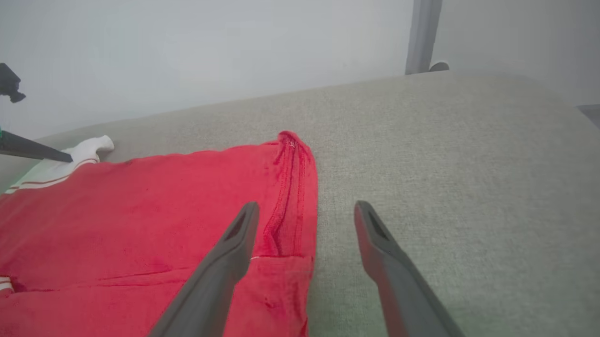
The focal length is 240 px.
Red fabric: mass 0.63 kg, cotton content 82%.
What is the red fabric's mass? 0.63 kg
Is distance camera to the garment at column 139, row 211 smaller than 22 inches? Yes.
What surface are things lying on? They are lying on a flat grey surface with a speckled look.
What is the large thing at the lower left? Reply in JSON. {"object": "red cloth"}
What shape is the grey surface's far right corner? The far right corner is rounded.
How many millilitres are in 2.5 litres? There are 2,500 millilitres in 2.5 litres.
